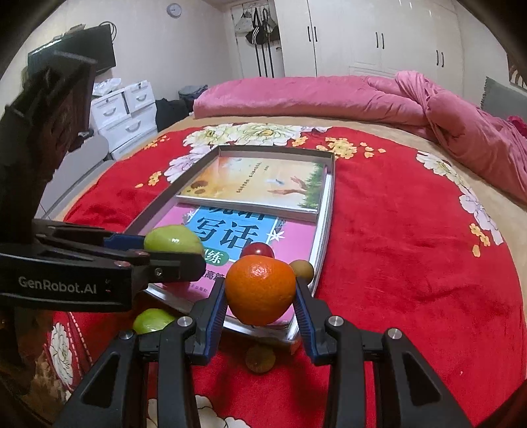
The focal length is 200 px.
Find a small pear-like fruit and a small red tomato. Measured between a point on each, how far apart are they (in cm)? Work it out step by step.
Small pear-like fruit: at (174, 238), depth ≈ 12.9 cm
Small red tomato: at (259, 249), depth ≈ 17.8 cm
Difference across the image ≈ 5.8 cm
Depth difference = 17.8 - 12.9 = 4.9 cm
Total distance = √(difference across the image² + depth difference²) = √(5.8² + 4.9²) = 7.6 cm
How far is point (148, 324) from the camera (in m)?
0.129
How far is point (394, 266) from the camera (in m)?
0.171
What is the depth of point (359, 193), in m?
0.257
